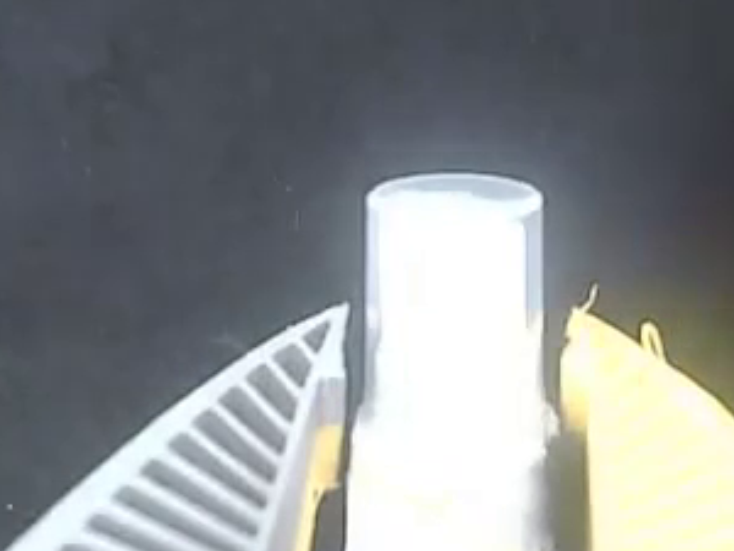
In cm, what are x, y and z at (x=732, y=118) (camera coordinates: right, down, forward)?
(7.4, -3.1, 21.7)

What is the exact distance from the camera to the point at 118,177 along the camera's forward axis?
233 mm

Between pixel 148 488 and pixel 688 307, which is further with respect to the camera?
pixel 688 307

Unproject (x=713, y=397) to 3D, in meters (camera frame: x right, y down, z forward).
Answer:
(0.074, 0.026, 0.235)

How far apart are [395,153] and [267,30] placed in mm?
35

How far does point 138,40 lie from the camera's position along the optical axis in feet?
0.733

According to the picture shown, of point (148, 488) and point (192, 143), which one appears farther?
point (192, 143)

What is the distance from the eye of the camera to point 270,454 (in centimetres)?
11.0

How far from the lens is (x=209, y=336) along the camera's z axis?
241 mm

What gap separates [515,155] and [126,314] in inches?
3.45

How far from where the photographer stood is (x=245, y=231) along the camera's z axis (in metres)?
0.233

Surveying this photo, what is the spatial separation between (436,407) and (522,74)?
0.356 ft

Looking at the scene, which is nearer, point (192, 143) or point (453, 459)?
point (453, 459)

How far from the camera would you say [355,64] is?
0.220 m

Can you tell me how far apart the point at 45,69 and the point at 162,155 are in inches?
1.10

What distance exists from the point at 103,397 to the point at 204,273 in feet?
0.117

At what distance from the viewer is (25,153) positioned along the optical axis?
23.3 cm

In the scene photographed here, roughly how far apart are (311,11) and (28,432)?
0.359ft

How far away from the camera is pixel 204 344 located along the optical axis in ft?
0.794

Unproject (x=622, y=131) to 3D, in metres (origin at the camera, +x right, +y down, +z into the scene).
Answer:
(0.051, -0.029, 0.220)

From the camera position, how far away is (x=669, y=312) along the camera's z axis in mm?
230
